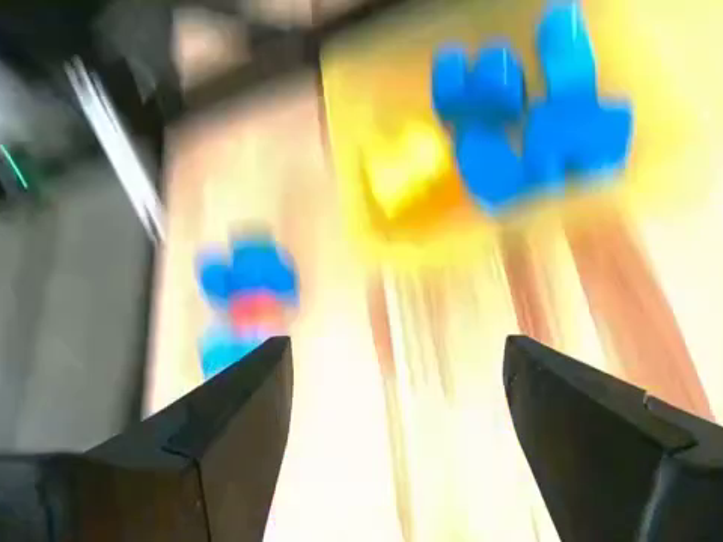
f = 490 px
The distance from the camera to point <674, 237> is 304 millimetres.
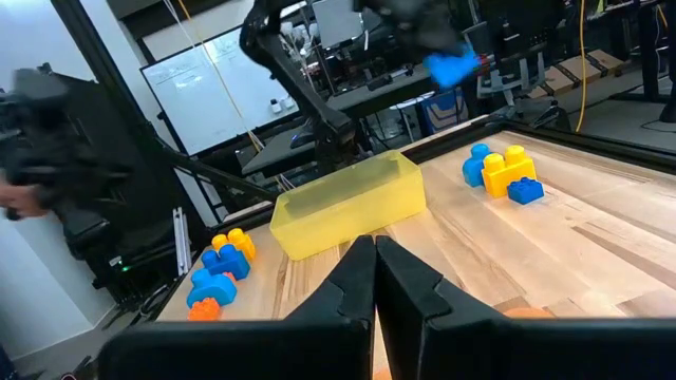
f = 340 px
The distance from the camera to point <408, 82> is 1104 millimetres.
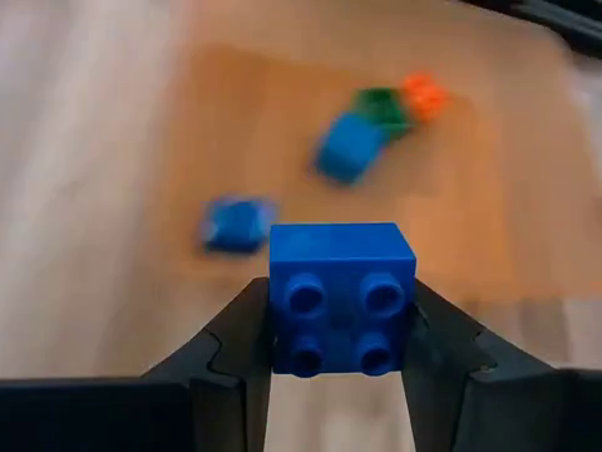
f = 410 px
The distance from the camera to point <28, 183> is 217 millimetres.
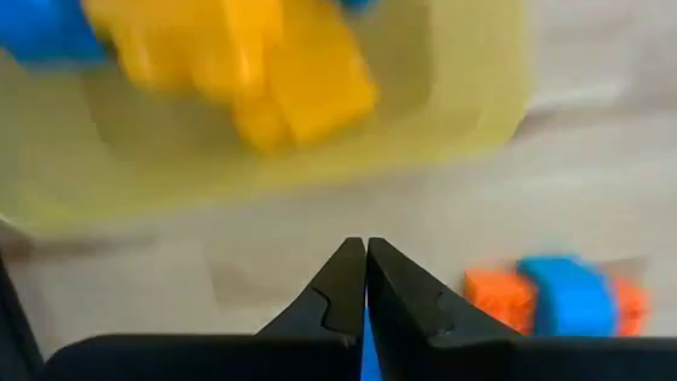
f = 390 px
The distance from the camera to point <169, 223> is 213 millimetres.
